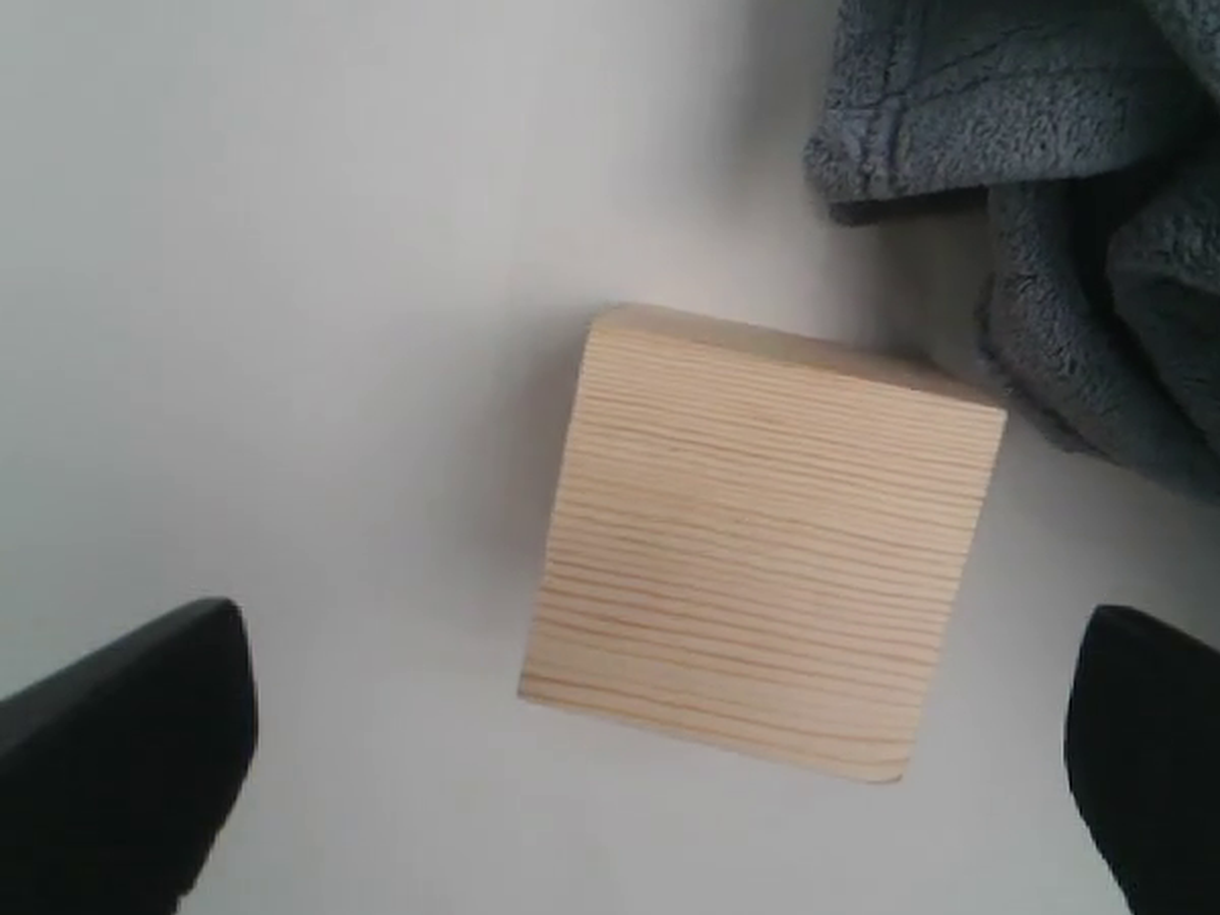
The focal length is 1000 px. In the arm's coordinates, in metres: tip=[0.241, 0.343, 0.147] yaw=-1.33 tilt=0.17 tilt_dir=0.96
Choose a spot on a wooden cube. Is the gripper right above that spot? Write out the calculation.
Wooden cube: at (763, 537)
Going straight down, the gripper lands at: (693, 537)
Error right in the picture ≈ 0.014 m
Error up in the picture ≈ 0.001 m
Picture right, in the arm's axes = (cos(yaw), sin(yaw)) = (cos(-1.33), sin(-1.33)) = (0.238, -0.971)
Picture up, in the arm's axes = (-sin(yaw), cos(yaw)) = (0.971, 0.238)
Move = error right * picture right + error up * picture up = 0.014 * (0.238, -0.971) + 0.001 * (0.971, 0.238) = (0.004, -0.013) m
Target = tip + move = (0.241, 0.343) + (0.004, -0.013) = (0.245, 0.330) m
Distance to move = sqrt(0.004^2 + (-0.013)^2) = 0.014 m
Lined up (within 0.02 m)? 0.014 < 0.02, so yes
